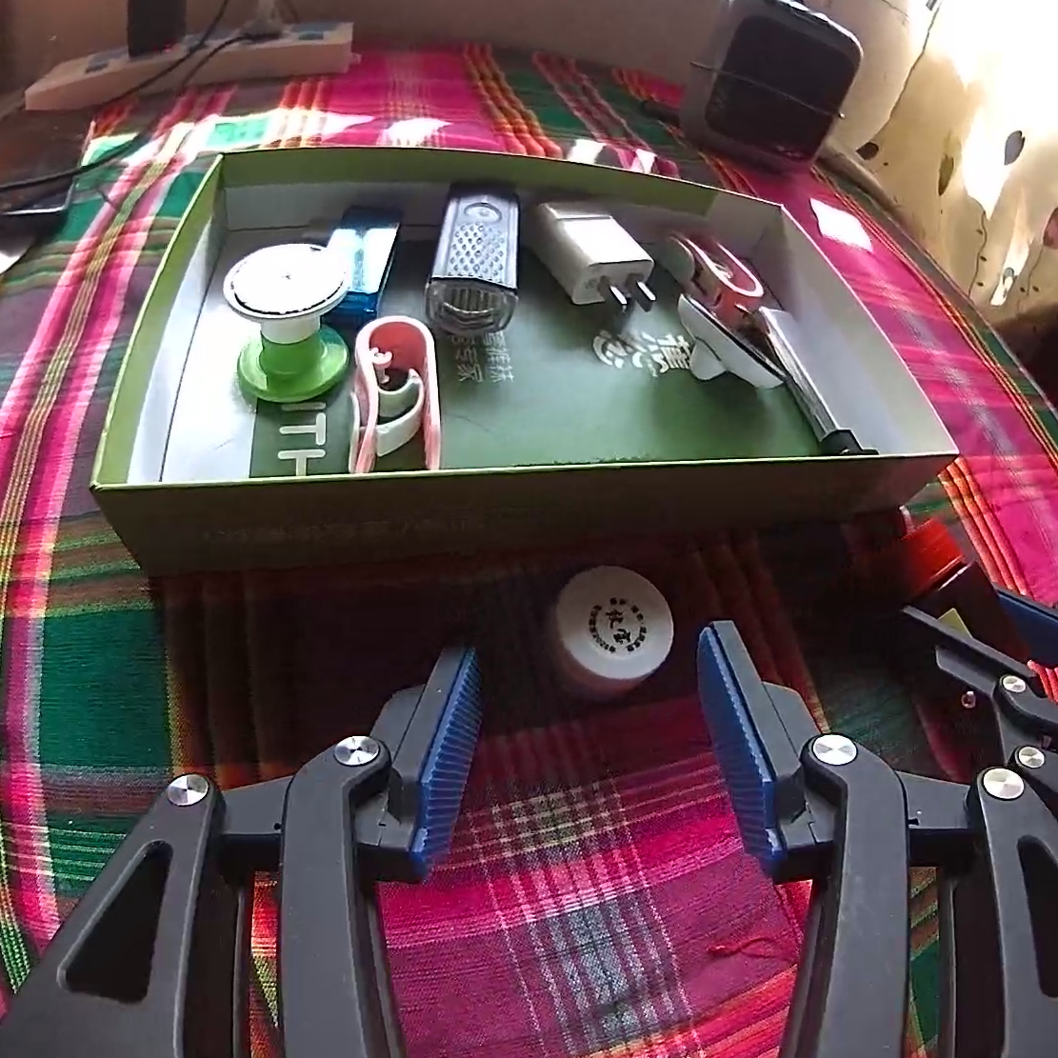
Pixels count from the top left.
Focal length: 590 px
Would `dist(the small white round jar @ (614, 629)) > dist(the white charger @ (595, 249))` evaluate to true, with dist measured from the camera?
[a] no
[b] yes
a
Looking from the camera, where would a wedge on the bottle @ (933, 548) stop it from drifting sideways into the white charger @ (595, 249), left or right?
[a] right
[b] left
b
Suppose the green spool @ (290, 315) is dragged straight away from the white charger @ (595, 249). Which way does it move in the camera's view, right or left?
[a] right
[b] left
b
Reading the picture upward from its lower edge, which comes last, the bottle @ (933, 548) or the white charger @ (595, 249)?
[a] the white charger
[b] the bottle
a
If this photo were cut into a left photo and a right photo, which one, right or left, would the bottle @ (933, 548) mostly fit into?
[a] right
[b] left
a
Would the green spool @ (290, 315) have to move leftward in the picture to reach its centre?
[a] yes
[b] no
b
